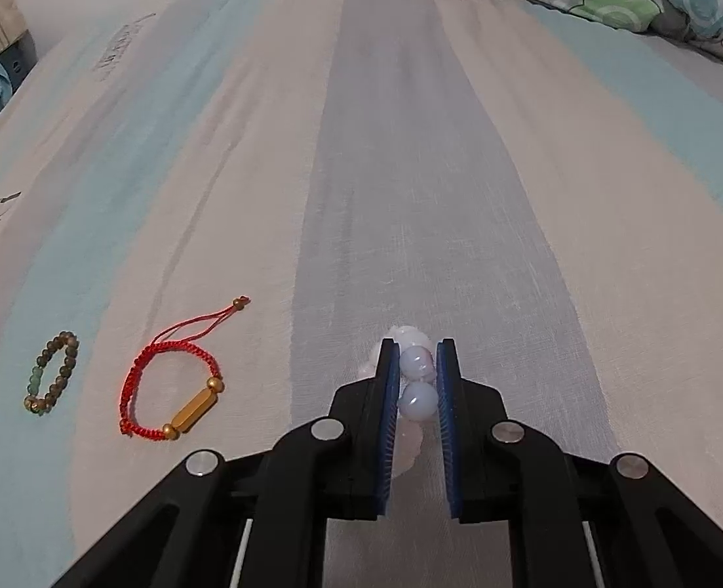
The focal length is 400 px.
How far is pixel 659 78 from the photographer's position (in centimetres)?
32.2

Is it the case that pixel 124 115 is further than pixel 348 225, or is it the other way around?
pixel 124 115

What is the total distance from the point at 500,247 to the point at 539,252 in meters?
0.023

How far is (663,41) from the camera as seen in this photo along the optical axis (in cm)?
38.7

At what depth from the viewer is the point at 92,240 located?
0.305 meters

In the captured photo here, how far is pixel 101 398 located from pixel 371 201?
8.75 inches

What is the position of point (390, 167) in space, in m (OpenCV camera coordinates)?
(0.020, -0.092, 0.284)

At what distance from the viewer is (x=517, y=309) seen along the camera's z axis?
0.654 ft

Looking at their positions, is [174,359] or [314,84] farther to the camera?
[314,84]

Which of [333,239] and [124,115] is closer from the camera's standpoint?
[333,239]

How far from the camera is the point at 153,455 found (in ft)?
0.610

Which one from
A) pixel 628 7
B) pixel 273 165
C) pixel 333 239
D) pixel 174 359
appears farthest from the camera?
pixel 628 7

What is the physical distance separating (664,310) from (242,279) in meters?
0.250

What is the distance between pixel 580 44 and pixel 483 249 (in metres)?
0.386

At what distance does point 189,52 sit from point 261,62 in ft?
0.654

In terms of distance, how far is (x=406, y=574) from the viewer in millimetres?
141

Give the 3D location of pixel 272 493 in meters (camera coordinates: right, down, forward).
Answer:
(-0.017, 0.036, 0.066)

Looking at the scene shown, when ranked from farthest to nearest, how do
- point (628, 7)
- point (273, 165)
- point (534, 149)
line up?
point (628, 7) → point (273, 165) → point (534, 149)

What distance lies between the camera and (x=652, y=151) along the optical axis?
25.1cm

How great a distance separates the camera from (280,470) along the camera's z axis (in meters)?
0.072

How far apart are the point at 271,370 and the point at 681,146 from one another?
14.21 inches

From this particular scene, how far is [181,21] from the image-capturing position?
63.9 centimetres

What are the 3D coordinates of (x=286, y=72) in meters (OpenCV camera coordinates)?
(-0.096, -0.256, 0.420)
